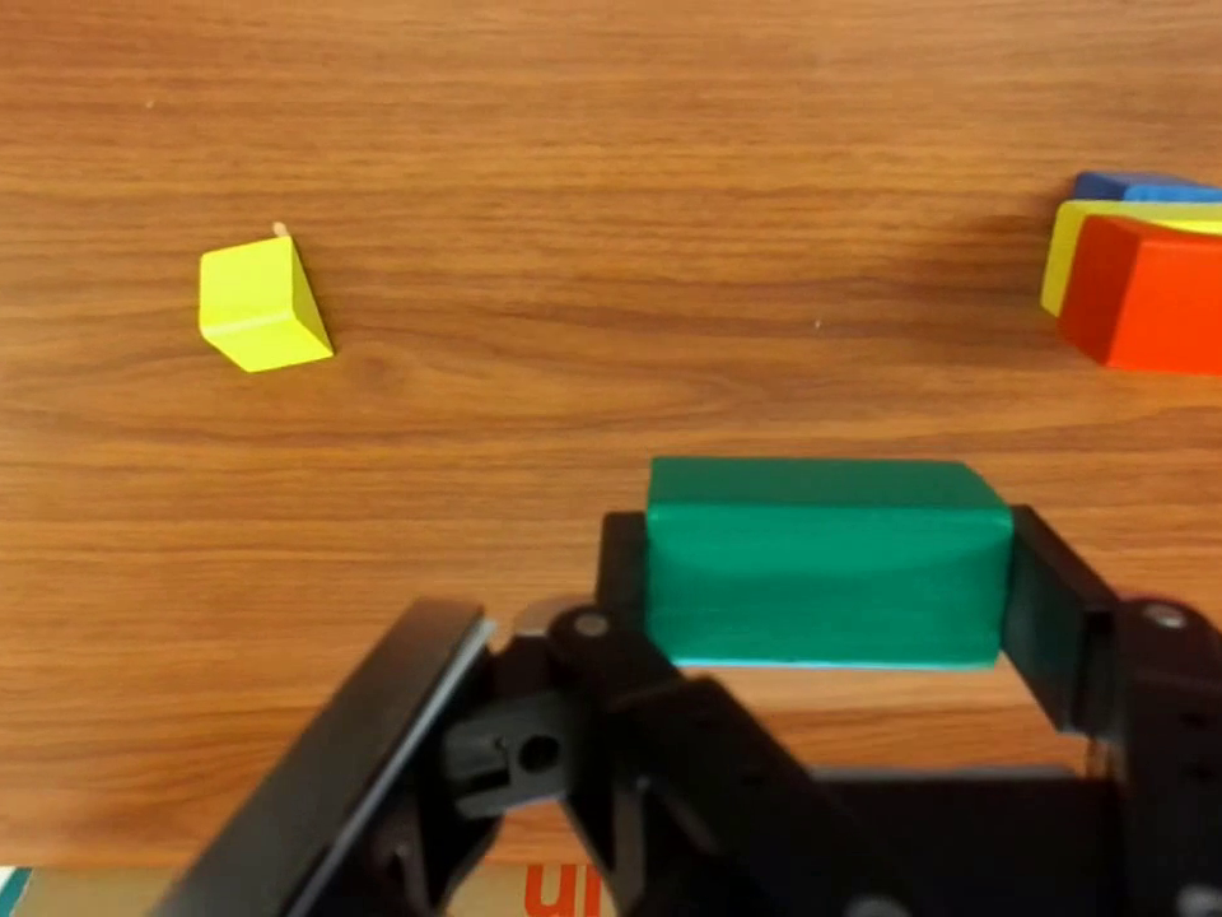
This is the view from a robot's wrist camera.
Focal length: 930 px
If you spun the picture half a turn, which of the green block located at (824, 562) or the yellow block located at (257, 307) would sit lower in the frame?
(1) the green block
(2) the yellow block
=> (2) the yellow block
After turning this image a quarter turn clockwise, is the yellow block located at (257, 307) below or above the orange block located at (1185, 301)?
(1) below
(2) above
=> (2) above
In standard pixel coordinates, does the yellow block located at (257, 307) have a larger x-coordinate than the green block located at (824, 562)?
(1) no
(2) yes
=> (1) no
If someone said the green block located at (824, 562) is to the right of the orange block located at (1185, 301) in this photo, would they be wrong?
(1) no
(2) yes
=> (2) yes
Assuming identical actual sizes, which would cover more pixels: the green block located at (824, 562) or the yellow block located at (257, 307)?
(1) the green block
(2) the yellow block
=> (1) the green block
To move the blue cube located at (1101, 186) off the picture by the shortest route, should it be slid left or right?
(1) right
(2) left
=> (1) right
